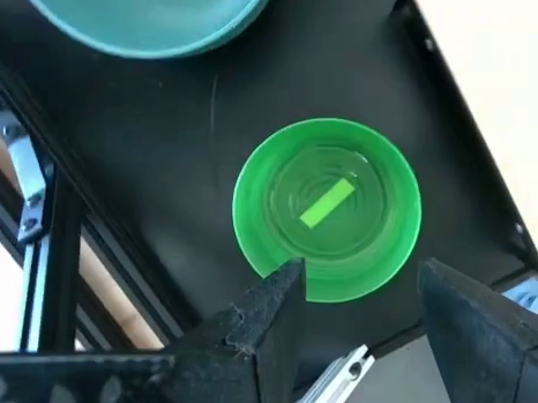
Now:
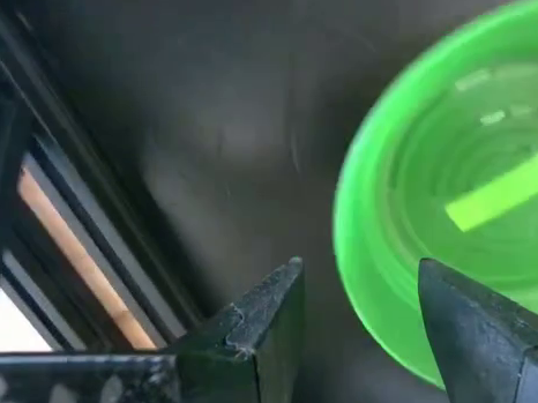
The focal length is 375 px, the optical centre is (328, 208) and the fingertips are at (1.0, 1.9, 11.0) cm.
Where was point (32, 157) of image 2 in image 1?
[84, 227]
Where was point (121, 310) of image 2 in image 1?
[130, 315]
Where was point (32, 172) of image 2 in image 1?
[85, 237]
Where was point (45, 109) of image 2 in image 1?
[90, 199]
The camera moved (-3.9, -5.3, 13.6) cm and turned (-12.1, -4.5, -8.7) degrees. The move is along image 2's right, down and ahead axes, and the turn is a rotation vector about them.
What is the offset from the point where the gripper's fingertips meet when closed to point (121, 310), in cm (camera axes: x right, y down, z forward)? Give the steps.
In image 1: (130, 315)
Lens distortion: small
Without the rotation = (130, 315) rotated by (12.1, 4.5, 8.7) degrees = (164, 204)
Disparity in y = 204 - 310 = -106 px
Pixels from centre = 204 - 208 = -4 px
Depth = (focal length * move down - pixels from centre * move ahead) / disparity = (375 * (-5.3) - (-4) * 13.6) / (-106) = (-1987.5 - (-54.4)) / (-106) = -1933.1 / (-106) = 18.2 cm
Right of the camera = (x - centre x) * depth / focal length = (121 - 328) * 18.2 / 375 = -10.0 cm
Down from the camera = (y - centre y) * depth / focal length = (310 - 208) * 18.2 / 375 = 5.0 cm
Offset = (right, down, depth) - fingertips = (-10.0, 5.0, 18.2) - (1.0, 1.9, 11.0) = (-11.0, 3.1, 7.2) cm
Would the fingertips close on that exact spot? no
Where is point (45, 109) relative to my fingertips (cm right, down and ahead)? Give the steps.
In image 1: (90, 199)
Lens distortion: small
Without the rotation = (90, 199) rotated by (12.1, 4.5, 8.7) degrees = (132, 87)
Disparity in x = 132 - 45 = 87 px
Pixels from centre = 132 - 328 = -196 px
Depth = (focal length * move right - pixels from centre * move ahead) / disparity = (375 * (-3.9) - (-196) * 13.6) / 87 = (-1462.5 - (-2665.6)) / 87 = 1203.1 / 87 = 13.8 cm
Right of the camera: about -10.6 cm
Down from the camera: about -3.7 cm
Offset = (right, down, depth) - fingertips = (-10.6, -3.7, 13.8) - (1.0, 1.9, 11.0) = (-11.6, -5.6, 2.8) cm
Would the fingertips close on that exact spot? no
